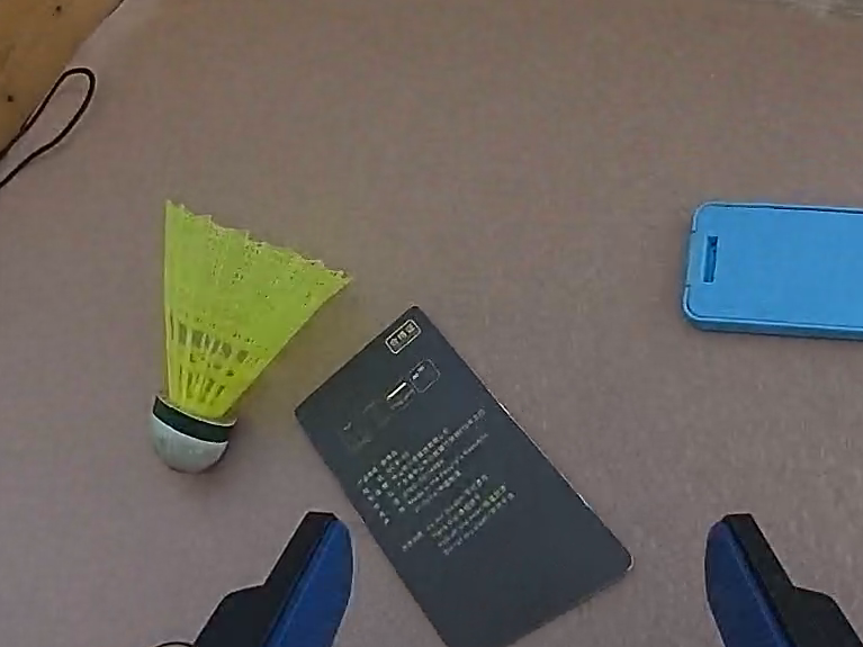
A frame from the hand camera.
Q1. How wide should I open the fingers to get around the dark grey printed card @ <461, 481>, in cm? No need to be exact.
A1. Approximately 5 cm.

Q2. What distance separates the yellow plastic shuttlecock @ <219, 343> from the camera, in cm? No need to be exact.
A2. Approximately 19 cm.

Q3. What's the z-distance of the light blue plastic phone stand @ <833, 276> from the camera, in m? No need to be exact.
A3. Approximately 0.16 m.

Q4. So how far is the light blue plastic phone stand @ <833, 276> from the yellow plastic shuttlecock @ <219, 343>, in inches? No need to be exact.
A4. Approximately 7 in.

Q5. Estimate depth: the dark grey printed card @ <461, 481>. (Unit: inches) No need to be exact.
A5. Approximately 7 in.

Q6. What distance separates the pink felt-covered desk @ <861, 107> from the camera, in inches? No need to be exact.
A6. Approximately 7 in.

